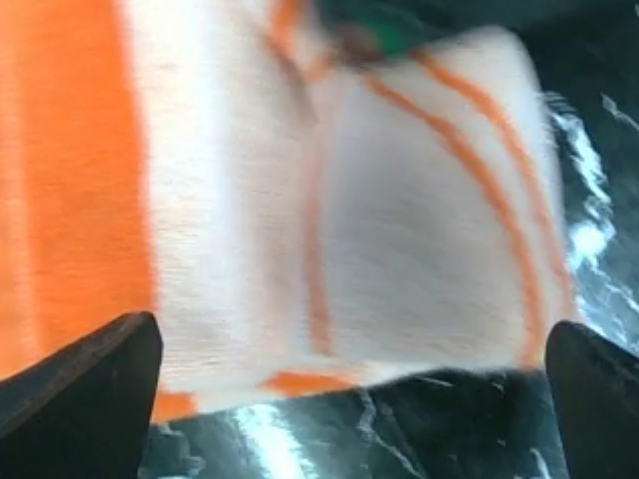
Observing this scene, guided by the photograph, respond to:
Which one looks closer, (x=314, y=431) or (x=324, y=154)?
(x=324, y=154)

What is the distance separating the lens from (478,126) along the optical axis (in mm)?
165

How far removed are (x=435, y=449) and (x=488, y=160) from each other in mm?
103

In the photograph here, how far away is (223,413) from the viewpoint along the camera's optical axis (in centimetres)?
24.3

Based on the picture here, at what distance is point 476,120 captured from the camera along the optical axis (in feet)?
0.540

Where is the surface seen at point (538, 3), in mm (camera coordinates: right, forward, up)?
(32, 114, 35)

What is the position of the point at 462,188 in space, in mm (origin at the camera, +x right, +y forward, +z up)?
(30, 165, 11)

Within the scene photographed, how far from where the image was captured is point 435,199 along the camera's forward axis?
165 millimetres

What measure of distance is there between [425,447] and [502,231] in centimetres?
9.1

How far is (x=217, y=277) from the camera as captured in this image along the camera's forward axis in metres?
0.214

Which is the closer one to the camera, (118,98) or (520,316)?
(520,316)

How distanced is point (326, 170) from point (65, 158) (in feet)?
0.313

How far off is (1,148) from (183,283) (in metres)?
0.069

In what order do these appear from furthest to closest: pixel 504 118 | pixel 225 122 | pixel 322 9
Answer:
1. pixel 225 122
2. pixel 504 118
3. pixel 322 9

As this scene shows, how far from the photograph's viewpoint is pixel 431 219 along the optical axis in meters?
0.166

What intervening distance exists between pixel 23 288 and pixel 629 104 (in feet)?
0.594

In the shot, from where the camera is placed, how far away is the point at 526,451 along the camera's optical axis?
0.744 ft

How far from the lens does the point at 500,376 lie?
0.750 feet

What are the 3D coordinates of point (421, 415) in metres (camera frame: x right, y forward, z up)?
(0.031, 0.232, -0.052)

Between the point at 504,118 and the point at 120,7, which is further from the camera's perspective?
the point at 120,7

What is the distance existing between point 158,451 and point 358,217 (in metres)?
0.120

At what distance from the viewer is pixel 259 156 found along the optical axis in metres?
0.214

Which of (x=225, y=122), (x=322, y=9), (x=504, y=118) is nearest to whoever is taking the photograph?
(x=322, y=9)
